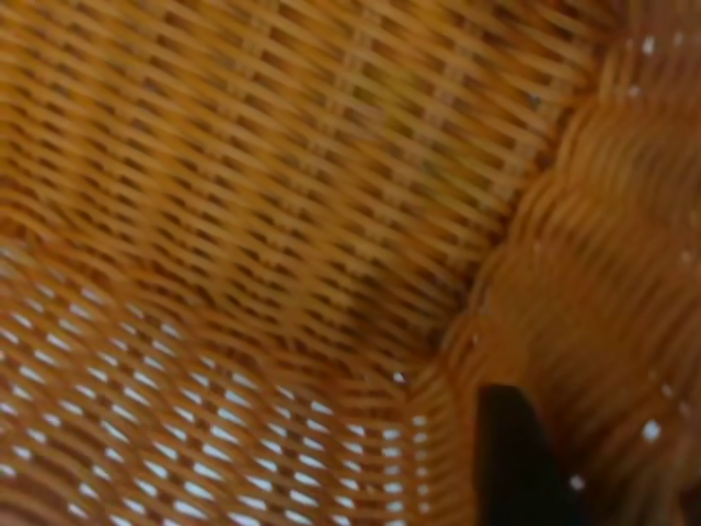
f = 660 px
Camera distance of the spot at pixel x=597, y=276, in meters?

0.129 meters

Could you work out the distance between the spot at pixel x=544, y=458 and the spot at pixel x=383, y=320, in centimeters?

8.3 centimeters

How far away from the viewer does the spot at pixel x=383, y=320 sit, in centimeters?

17.9 centimeters

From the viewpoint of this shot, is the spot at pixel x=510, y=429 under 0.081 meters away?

nope

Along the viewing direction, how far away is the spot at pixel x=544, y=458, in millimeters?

99 millimeters

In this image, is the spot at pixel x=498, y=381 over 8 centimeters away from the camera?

yep

